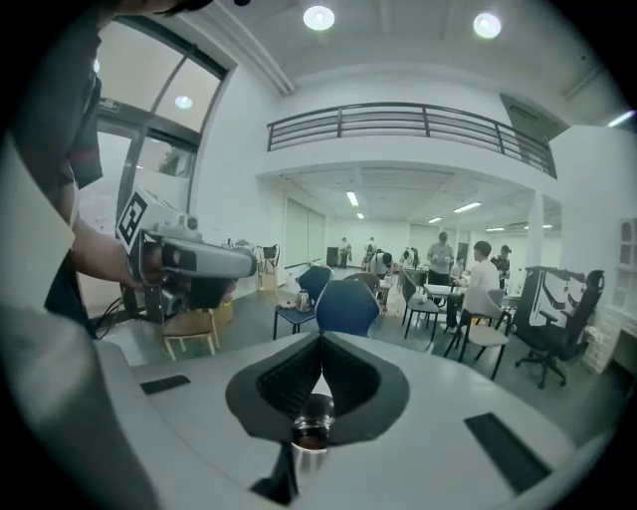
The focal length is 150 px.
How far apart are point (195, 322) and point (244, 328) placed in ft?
2.89

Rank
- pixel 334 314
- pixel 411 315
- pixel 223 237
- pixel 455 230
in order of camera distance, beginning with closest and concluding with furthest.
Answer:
pixel 334 314, pixel 411 315, pixel 223 237, pixel 455 230

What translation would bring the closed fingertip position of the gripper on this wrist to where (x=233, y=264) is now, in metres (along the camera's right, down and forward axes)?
(-0.083, -0.047, 0.037)

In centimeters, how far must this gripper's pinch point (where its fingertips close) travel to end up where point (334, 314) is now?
102.7

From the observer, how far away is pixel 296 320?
128.0 centimetres

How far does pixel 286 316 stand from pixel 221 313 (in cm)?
106.3

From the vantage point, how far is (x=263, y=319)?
82.22 inches

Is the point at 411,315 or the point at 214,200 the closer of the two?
the point at 411,315

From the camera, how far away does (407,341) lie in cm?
167.7

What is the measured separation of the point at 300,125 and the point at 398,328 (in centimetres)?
440.0

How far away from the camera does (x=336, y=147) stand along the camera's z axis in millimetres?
2324

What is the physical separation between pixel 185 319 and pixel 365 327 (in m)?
1.54

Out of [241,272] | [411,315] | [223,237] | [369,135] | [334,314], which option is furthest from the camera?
[223,237]

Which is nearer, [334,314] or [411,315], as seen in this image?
[334,314]

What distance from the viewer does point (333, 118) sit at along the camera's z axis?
2.43m

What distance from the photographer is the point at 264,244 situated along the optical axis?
3.59 metres

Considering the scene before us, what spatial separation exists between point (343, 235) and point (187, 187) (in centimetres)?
495.7

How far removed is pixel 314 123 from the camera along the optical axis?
2594 millimetres

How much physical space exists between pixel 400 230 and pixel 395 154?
3603 mm

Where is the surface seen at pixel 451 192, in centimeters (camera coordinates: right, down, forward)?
(338.6, -171.6, 300.6)

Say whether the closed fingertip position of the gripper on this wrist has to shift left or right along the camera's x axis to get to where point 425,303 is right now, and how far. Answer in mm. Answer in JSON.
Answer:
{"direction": "right", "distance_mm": 1386}

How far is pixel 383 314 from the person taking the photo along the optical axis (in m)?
2.44

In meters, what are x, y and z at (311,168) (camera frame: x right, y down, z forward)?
(-0.193, -1.769, 2.704)

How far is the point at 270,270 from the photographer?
2.95 m

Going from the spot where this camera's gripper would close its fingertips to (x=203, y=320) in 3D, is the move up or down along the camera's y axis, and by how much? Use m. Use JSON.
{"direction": "down", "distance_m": 0.483}

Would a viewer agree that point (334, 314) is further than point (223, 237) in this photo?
No

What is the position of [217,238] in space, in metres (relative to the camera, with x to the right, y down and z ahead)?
(-1.849, -0.362, 2.380)
